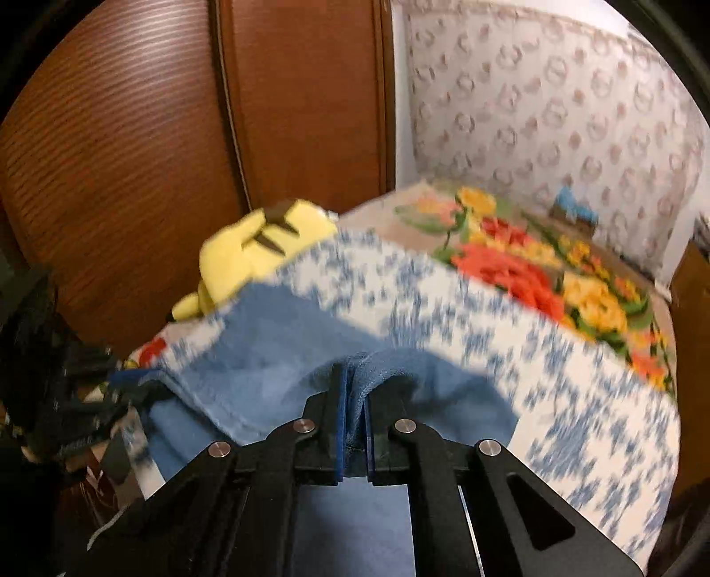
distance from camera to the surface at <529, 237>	954mm.
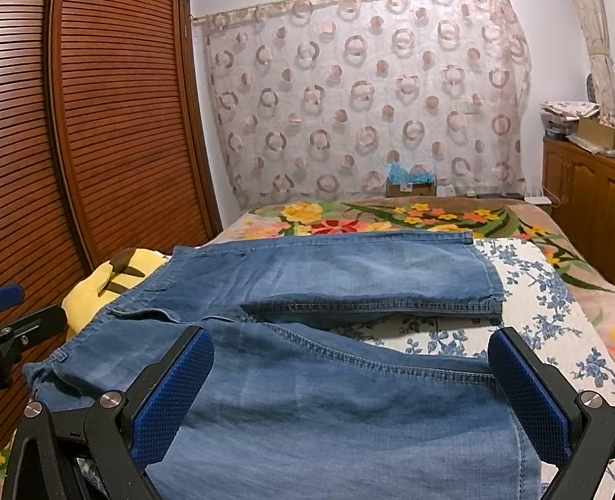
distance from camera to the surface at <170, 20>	1202mm.
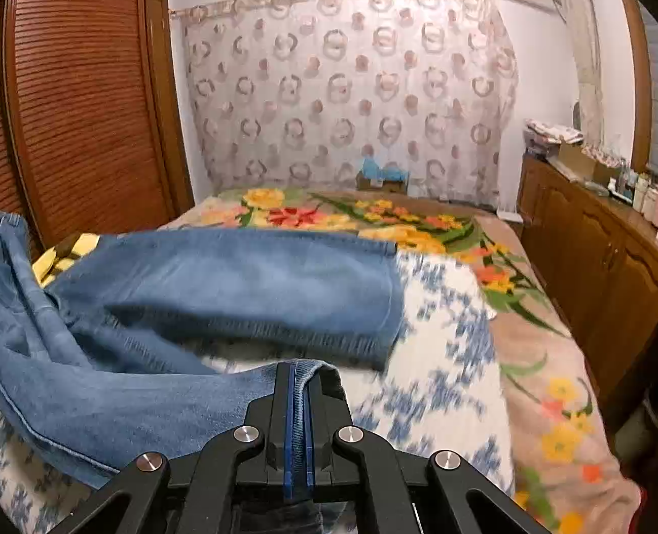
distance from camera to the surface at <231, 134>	2085mm.
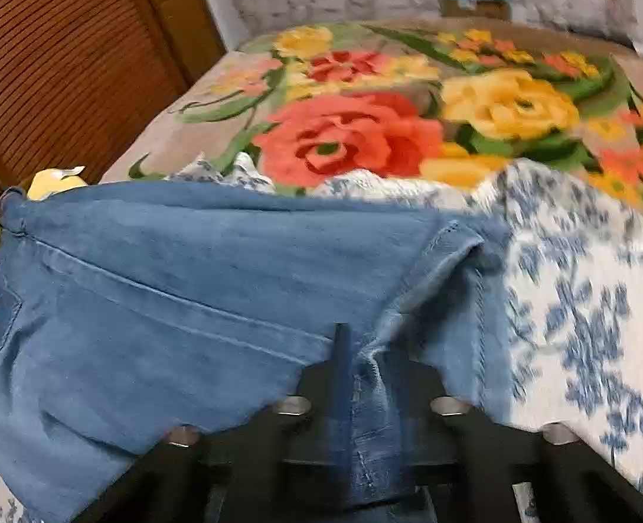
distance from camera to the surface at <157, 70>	1057mm.
